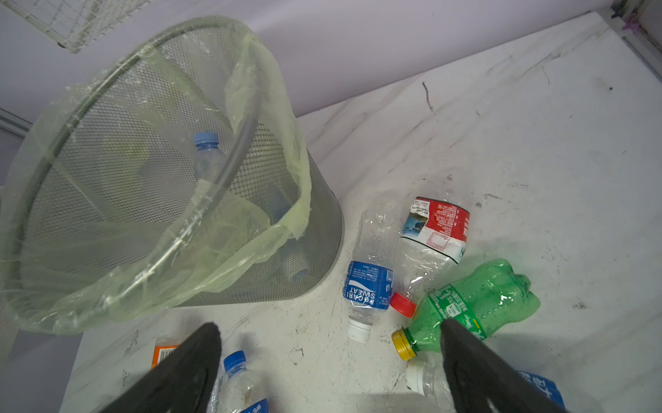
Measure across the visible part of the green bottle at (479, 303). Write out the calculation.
Real span ≈ 15.8 cm
Edges: (396, 346), (528, 279)
Span in pixels = √((528 − 396)² + (346 − 279)²) = 148 px
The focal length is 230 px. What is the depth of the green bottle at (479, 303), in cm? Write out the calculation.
Depth = focal length × real span ÷ span in pixels = 230 × 15.8 ÷ 148 = 24.6 cm
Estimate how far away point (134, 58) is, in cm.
25.4
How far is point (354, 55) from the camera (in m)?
0.449
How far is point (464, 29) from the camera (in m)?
0.417
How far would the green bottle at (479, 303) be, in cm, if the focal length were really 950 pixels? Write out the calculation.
Depth = focal length × real span ÷ span in pixels = 950 × 15.8 ÷ 148 = 101.4 cm
